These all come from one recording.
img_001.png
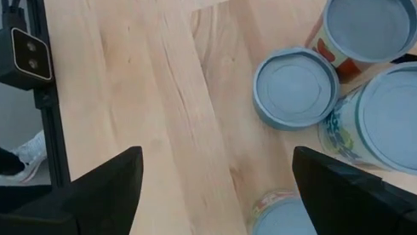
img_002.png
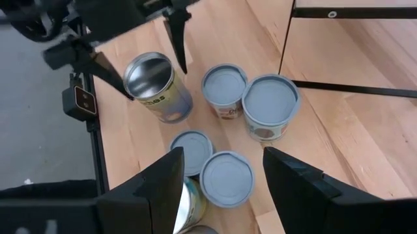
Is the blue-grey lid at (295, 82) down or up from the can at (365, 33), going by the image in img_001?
down
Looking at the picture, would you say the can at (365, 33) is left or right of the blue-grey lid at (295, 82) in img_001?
right
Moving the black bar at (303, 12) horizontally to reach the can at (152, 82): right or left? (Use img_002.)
left
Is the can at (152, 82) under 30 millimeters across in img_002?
nope
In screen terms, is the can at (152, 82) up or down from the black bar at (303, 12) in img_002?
down
